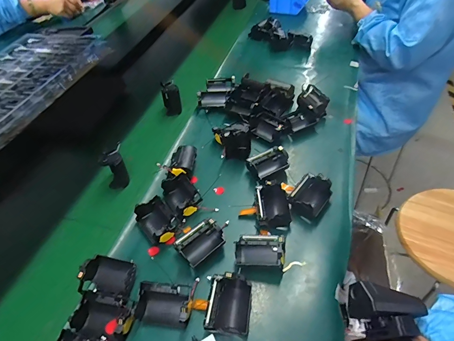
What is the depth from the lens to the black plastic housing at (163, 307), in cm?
42.3
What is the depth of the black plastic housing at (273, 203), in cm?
52.2
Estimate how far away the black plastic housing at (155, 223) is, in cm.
51.5
